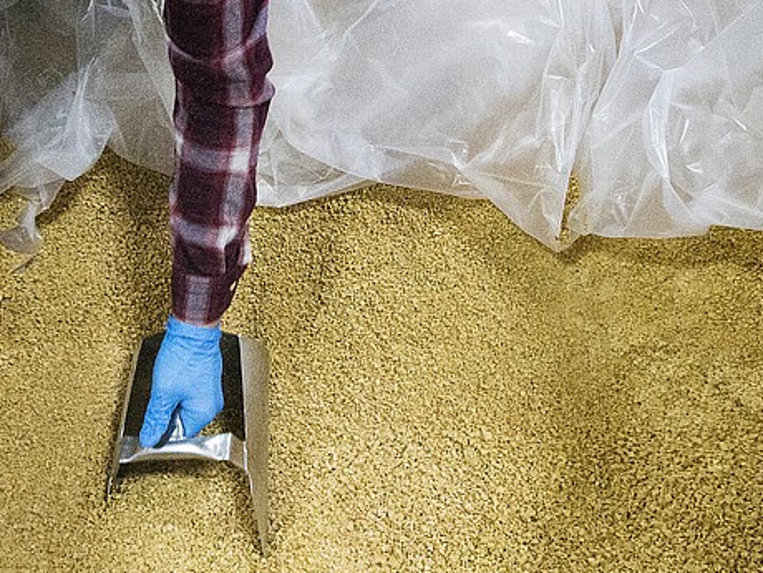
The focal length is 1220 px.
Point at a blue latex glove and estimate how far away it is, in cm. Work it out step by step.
Pixel: (184, 382)
Edge pixels: (156, 445), (199, 326)
Size in pixels = sqrt((199 - 156)**2 + (445 - 326)**2) = 127 px
Physical size ~ 12.9 cm
Depth = focal length * physical size / size in pixels = 1220 * 12.9 / 127 = 123.9 cm
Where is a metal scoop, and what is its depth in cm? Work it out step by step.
Pixel: (196, 442)
Edge pixels: (120, 409), (264, 439)
Size in pixels = sqrt((264 - 120)**2 + (439 - 409)**2) = 147 px
Physical size ~ 14.9 cm
Depth = focal length * physical size / size in pixels = 1220 * 14.9 / 147 = 123.7 cm
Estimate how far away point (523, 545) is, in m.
1.189
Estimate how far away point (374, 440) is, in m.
1.256
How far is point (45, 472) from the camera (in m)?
1.246
